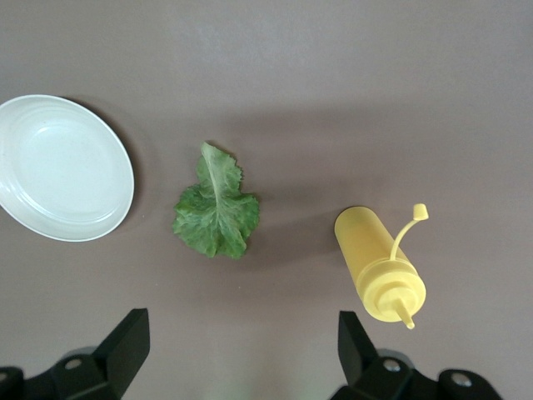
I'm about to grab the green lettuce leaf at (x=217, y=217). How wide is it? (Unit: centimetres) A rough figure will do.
11 centimetres

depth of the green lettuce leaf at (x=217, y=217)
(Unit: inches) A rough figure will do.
18 inches

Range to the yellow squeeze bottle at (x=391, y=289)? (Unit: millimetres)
302 millimetres

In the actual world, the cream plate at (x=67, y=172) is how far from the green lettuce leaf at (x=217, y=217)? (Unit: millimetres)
215 millimetres

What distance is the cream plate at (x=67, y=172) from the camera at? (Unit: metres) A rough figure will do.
0.44 metres

